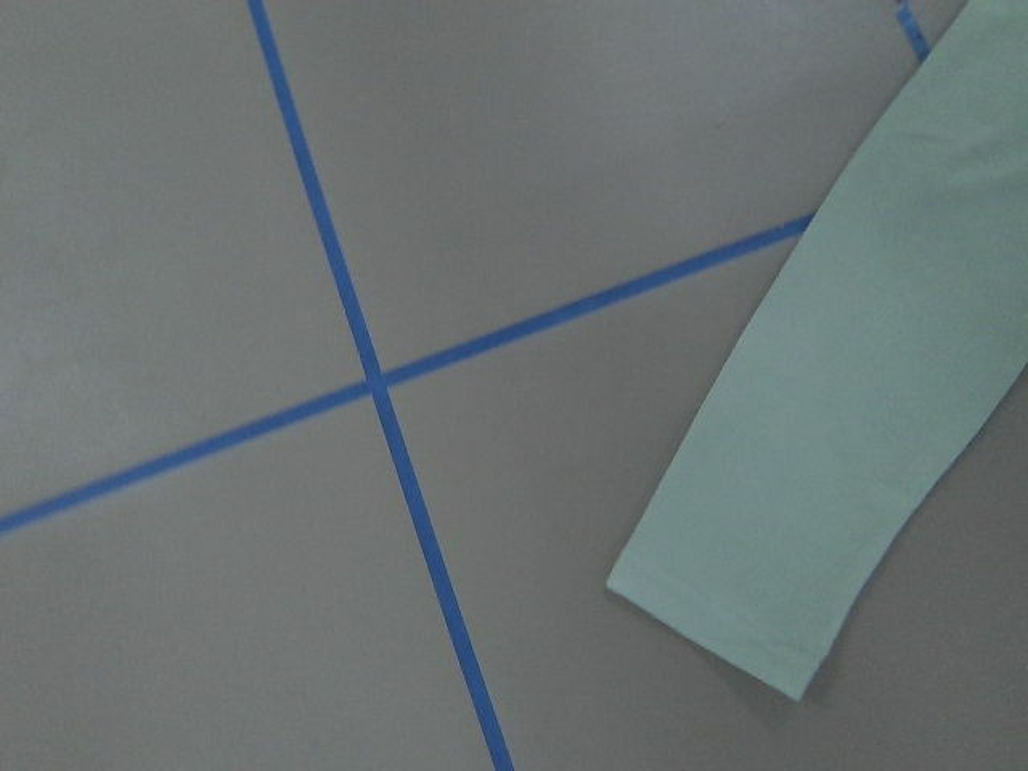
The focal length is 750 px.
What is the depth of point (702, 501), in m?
0.433
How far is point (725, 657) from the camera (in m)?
0.415
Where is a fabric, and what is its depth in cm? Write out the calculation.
Position in the image: (884, 346)
Endpoints: (781, 272), (995, 405)
Size in the image = sqrt((995 - 781)^2 + (405 - 272)^2) = 252 px
Physical size: about 14.5 cm
Depth = focal length * physical size / size in the image = 750 * 14.5 / 252 = 43.2 cm
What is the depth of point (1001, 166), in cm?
46.5
